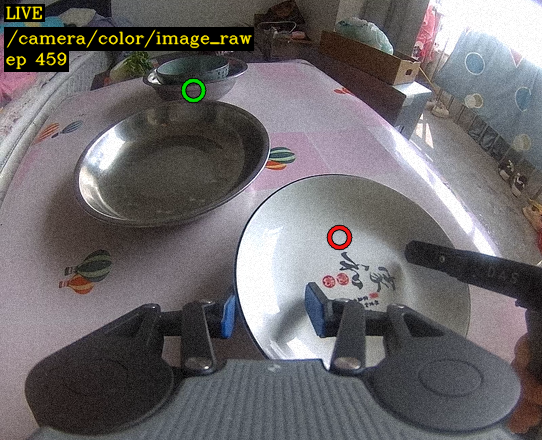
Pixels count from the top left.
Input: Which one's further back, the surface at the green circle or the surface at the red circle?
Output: the surface at the green circle
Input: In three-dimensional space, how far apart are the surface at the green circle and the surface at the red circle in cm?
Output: 27.2 centimetres
